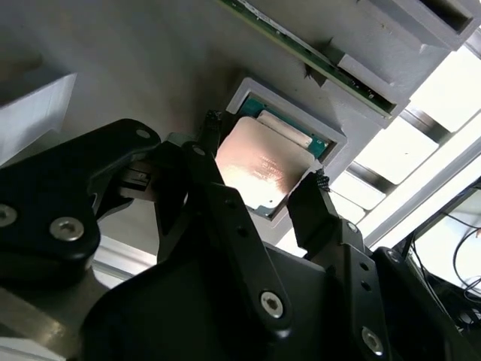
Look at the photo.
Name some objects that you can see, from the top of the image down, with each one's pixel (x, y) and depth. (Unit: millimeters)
1. green circuit board: [321, 64], 113 mm
2. green circuit board: [252, 107], 132 mm

